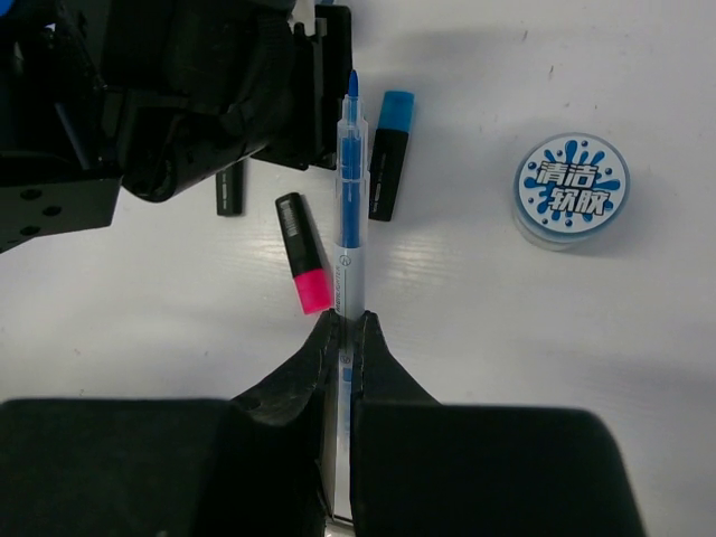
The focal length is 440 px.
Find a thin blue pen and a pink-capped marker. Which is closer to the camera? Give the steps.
Thin blue pen: pixel (349, 201), depth ≈ 12.2 cm
Pink-capped marker: pixel (302, 266), depth ≈ 36.7 cm
Compare the depths: 12.2 < 36.7
Closer to the camera: thin blue pen
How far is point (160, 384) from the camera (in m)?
0.42
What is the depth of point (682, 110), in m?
0.30
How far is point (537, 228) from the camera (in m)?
0.27
